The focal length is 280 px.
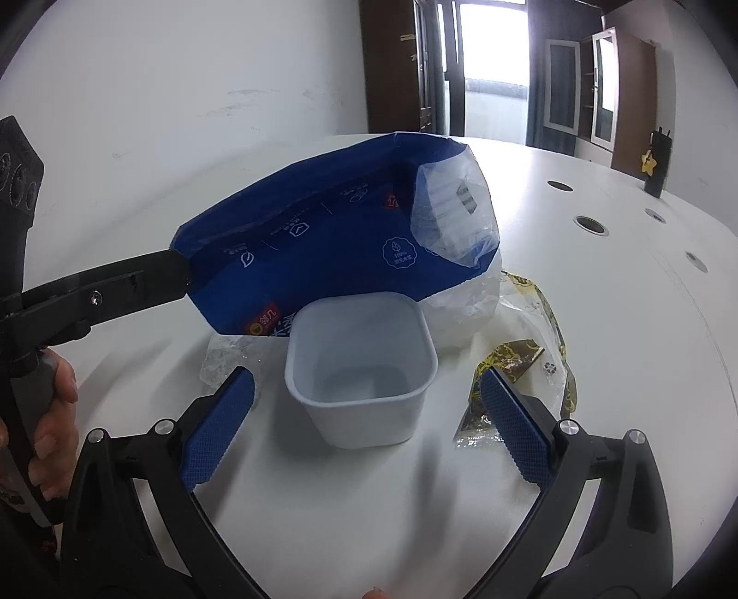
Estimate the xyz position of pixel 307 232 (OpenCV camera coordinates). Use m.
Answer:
(-0.028, -0.028, 0.129)

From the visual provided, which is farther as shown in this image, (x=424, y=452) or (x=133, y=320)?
(x=133, y=320)

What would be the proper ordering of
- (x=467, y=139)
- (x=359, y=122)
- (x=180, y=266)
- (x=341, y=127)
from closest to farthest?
(x=180, y=266) → (x=467, y=139) → (x=341, y=127) → (x=359, y=122)

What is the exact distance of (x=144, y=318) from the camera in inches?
9.24

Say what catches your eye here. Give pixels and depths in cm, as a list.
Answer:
- blue bag (323, 239): 13.1 cm
- gold-and-black wrapper (516, 364): 16.5 cm
- upright white tub (362, 368): 14.7 cm

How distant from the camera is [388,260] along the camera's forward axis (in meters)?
0.136

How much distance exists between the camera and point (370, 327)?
0.137 m

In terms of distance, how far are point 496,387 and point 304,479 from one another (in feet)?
0.353

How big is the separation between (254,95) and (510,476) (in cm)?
139.4

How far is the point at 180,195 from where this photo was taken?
2.067 ft

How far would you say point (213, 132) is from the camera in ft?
2.721

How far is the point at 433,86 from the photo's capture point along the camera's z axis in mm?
2281

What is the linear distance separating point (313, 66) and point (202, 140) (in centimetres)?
92.7

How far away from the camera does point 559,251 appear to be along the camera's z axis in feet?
0.893

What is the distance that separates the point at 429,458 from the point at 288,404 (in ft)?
0.296

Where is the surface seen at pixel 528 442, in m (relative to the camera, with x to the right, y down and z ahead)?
(0.048, 0.045, 0.067)

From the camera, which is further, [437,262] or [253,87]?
[253,87]

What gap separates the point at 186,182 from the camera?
772mm
